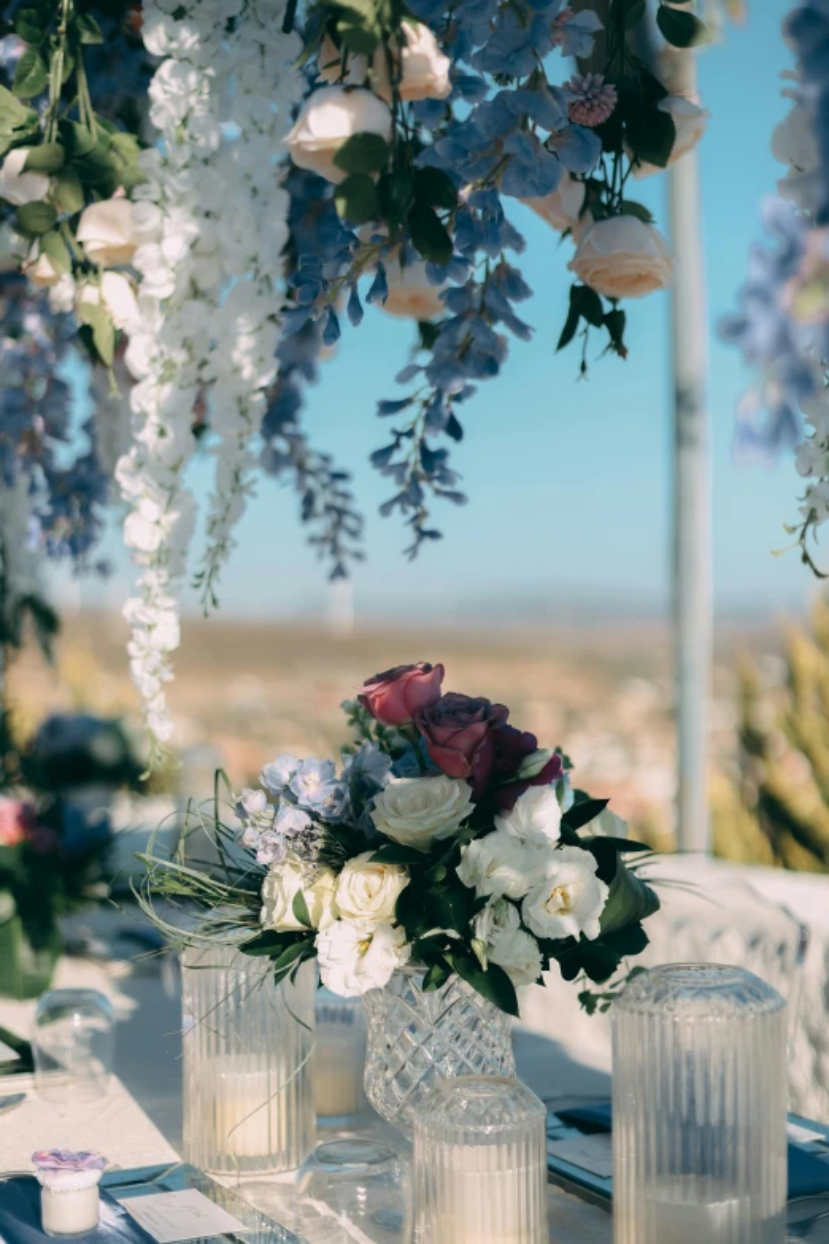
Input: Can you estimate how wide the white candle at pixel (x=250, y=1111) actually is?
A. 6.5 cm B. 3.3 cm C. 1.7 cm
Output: A
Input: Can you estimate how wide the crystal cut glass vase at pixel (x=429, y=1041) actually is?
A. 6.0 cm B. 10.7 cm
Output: B
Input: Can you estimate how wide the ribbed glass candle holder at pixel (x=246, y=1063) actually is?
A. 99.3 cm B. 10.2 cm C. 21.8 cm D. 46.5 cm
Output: B
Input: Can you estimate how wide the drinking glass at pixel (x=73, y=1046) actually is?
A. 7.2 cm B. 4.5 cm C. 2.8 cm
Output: A
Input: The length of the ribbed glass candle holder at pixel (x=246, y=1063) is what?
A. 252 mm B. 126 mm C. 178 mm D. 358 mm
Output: C
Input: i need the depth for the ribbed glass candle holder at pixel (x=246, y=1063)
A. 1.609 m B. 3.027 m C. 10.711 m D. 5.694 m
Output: A
